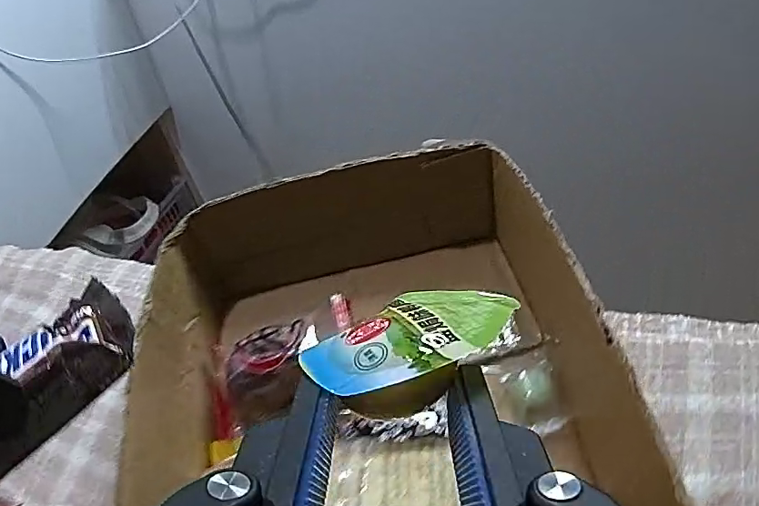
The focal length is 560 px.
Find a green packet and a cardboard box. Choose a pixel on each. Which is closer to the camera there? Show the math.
Green packet: pixel (419, 334), depth ~ 11.8 cm
Cardboard box: pixel (440, 218), depth ~ 28.8 cm
Compare the depths: 11.8 < 28.8
Closer to the camera: green packet
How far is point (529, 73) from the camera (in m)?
0.579
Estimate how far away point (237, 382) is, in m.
0.221
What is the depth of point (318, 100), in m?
0.698
